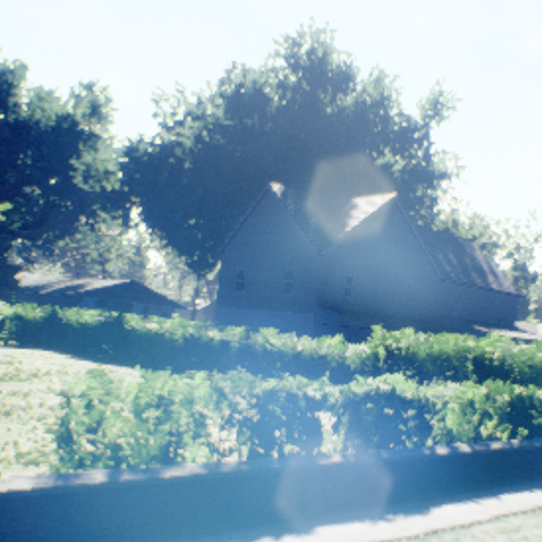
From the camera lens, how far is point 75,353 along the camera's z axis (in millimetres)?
35519

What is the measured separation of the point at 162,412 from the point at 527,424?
28.2 ft

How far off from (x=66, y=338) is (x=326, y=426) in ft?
80.1

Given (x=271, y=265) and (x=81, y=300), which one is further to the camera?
(x=81, y=300)

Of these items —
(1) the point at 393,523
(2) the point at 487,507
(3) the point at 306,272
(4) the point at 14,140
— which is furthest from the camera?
(4) the point at 14,140

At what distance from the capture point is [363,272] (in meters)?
36.9

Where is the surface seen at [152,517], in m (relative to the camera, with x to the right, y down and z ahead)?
(-1.29, 2.78, 7.05)

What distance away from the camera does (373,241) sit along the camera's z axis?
37364 millimetres

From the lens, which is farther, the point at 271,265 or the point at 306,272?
the point at 271,265

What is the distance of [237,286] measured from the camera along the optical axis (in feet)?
136

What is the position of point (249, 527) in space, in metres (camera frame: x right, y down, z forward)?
(-0.24, 3.16, 7.58)

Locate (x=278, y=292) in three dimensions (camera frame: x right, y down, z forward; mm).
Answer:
(640, 1388, 37485)

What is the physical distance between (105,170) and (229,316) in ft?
76.8

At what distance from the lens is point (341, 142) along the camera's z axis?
5586 cm

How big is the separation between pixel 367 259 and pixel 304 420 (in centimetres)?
2847

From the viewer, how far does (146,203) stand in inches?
2178

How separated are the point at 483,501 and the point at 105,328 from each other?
27.8 m

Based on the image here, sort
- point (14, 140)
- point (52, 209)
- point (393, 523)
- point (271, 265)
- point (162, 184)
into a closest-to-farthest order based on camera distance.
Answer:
point (393, 523) → point (271, 265) → point (162, 184) → point (14, 140) → point (52, 209)

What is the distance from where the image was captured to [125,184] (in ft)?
188

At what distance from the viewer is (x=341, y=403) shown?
10.6 metres

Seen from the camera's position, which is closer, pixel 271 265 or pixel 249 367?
pixel 249 367

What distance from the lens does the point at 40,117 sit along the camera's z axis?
66.0m

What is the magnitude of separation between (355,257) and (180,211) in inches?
896
